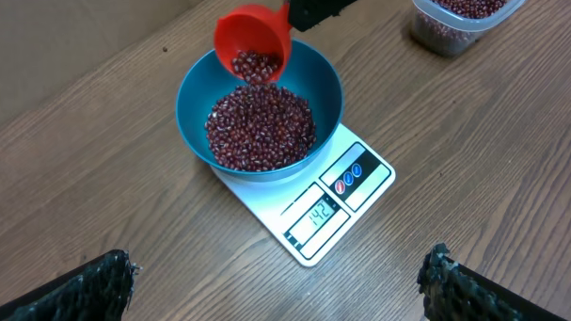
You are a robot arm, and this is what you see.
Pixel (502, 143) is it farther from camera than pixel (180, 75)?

no

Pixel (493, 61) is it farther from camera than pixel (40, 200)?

yes

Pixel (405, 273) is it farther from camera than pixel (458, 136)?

no

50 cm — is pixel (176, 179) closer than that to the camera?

yes

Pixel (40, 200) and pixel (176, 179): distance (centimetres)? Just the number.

17.4

